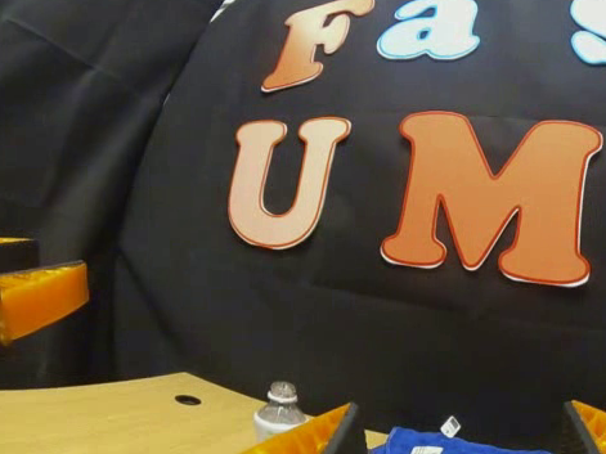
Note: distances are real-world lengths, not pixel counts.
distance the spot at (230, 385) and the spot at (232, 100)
About 808 mm

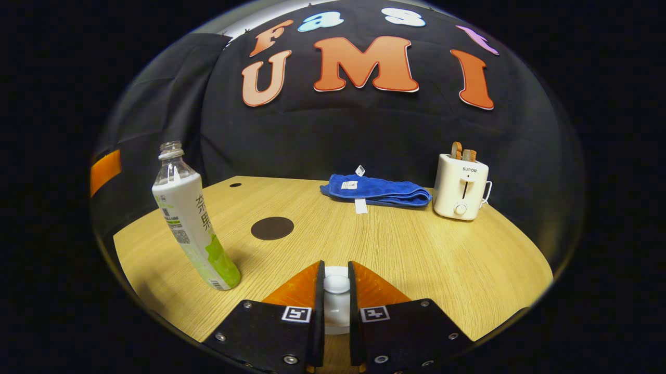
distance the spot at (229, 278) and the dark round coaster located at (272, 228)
About 183 mm

